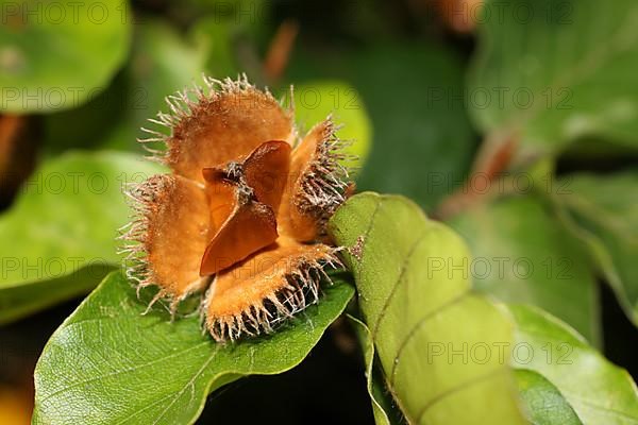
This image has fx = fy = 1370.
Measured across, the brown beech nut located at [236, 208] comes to 3.9 centimeters.
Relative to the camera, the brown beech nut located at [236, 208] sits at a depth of 19.4 centimeters.
